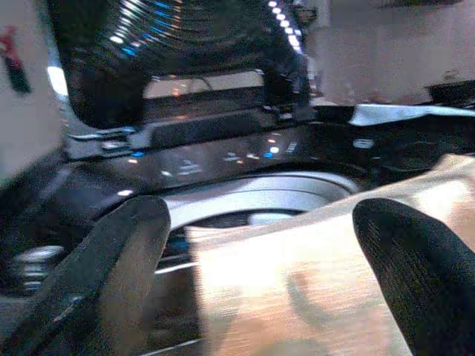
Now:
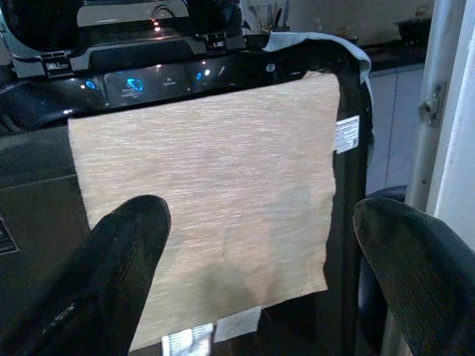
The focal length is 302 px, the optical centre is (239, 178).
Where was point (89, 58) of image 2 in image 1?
[149, 135]
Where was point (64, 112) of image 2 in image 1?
[118, 195]
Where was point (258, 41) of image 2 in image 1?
[337, 112]
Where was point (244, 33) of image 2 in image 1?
[310, 103]
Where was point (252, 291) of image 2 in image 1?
out of view
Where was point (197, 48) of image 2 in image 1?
[265, 121]
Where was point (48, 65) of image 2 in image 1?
[106, 144]
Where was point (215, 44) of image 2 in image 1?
[282, 116]
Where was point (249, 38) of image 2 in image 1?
[321, 110]
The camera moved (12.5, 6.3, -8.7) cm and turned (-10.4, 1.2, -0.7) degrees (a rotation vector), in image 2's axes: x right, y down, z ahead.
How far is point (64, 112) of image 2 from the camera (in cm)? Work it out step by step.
Match in image 1: (118, 195)
Lens distortion: small
With the camera's turn undone = (118, 195) rotated by (10.4, -1.2, 0.7) degrees = (110, 138)
Disparity in x = 110 - 64 = 46 px
Pixels from centre = 110 - 239 = -129 px
Depth = (focal length * move right - pixels from centre * move ahead) / disparity = (302 * 12.5 - (-129) * (-8.7)) / 46 = (3775 - 1122.3) / 46 = 2652.7 / 46 = 57.7 cm
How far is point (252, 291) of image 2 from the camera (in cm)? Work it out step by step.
Match in image 1: out of view, so can't triangulate
Depth by eye ≈ 38.7 cm
